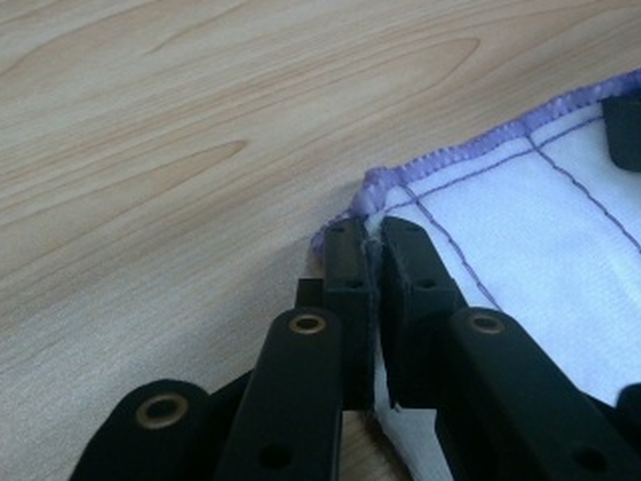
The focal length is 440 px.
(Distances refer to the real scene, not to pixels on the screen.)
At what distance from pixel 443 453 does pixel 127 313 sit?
0.244ft

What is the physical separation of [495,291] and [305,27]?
0.111 metres

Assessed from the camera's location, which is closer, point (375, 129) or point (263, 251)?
point (263, 251)

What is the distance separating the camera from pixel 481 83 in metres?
0.147

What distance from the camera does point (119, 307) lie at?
4.02 inches

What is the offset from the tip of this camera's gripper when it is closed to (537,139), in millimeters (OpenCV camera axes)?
(48, -35, 8)

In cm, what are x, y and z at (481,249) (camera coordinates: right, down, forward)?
(3.7, 0.2, 9.9)

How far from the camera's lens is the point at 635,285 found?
0.096 meters

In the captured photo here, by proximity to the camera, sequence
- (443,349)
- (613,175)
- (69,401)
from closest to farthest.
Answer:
(443,349), (69,401), (613,175)

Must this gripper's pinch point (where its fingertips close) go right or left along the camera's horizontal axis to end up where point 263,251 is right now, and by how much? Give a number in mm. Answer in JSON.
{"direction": "left", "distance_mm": 27}

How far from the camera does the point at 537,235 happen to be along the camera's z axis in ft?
0.330

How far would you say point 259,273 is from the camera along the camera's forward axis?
109 mm

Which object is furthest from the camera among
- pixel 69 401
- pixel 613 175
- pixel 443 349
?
pixel 613 175

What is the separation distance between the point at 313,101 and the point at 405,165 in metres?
0.040

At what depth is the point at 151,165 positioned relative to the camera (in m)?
0.120

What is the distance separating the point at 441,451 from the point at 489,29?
150mm

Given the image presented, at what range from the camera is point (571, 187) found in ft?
0.361

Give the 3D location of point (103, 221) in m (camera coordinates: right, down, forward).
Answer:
(-0.055, -0.005, 0.111)

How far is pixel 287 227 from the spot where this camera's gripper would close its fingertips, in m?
0.024

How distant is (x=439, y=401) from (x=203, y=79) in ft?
0.376

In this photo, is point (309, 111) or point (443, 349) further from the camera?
point (309, 111)

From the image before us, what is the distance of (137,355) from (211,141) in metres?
0.062

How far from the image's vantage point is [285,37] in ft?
0.483

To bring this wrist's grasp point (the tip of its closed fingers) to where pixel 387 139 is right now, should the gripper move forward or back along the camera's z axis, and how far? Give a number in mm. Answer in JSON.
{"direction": "forward", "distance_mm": 20}

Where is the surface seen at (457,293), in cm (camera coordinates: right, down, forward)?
(2.3, 0.9, 7.3)

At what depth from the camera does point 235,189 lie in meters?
0.119

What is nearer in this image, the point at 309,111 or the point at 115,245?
the point at 115,245
